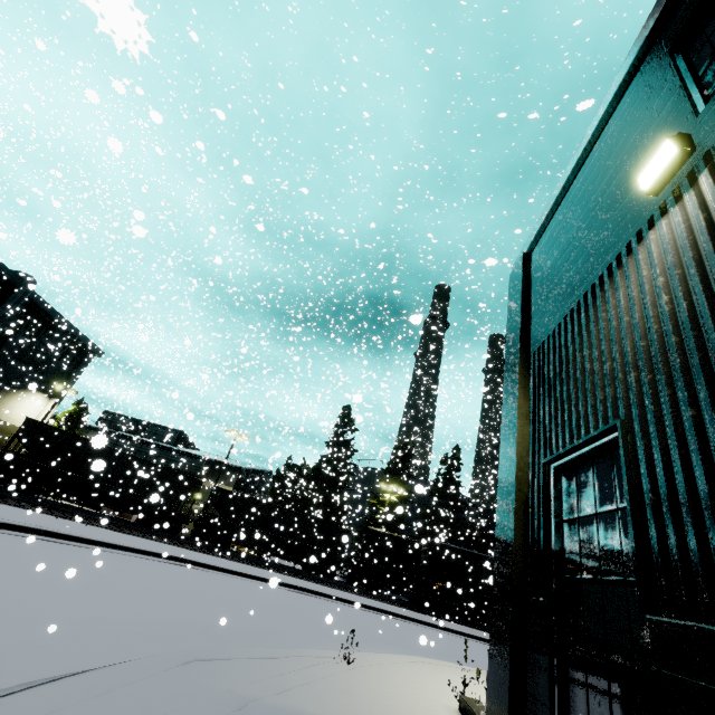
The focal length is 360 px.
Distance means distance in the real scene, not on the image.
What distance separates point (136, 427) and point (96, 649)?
46.0 meters

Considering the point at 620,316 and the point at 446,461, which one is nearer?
the point at 620,316

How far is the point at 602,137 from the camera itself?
5.21 metres

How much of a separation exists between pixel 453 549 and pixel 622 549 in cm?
2900

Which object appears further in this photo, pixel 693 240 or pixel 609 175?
pixel 609 175

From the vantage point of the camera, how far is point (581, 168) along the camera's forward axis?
18.8ft

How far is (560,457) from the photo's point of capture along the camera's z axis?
4.34m

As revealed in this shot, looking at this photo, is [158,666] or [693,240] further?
[158,666]

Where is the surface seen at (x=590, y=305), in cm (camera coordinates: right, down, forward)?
(289, -65, 444)

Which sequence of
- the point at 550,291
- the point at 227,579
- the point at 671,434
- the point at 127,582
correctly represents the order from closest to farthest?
the point at 671,434, the point at 550,291, the point at 127,582, the point at 227,579

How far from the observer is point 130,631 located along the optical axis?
5684 mm

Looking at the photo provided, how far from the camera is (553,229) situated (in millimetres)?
6359

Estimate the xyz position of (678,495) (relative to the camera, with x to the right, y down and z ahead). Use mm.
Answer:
(2304, 990, 2564)

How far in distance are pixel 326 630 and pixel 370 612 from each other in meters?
10.3

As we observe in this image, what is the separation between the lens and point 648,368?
3170 mm

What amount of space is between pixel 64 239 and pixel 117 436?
44410 mm

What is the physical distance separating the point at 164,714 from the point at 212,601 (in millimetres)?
8149

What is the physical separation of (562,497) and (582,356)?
1.73 metres

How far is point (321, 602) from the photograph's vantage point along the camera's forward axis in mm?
17047

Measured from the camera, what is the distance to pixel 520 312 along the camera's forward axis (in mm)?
6539

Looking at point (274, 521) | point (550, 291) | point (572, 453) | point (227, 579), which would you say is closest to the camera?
point (572, 453)

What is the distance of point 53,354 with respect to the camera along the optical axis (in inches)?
1487

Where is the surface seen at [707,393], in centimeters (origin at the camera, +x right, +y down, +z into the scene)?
(247, 26, 252)
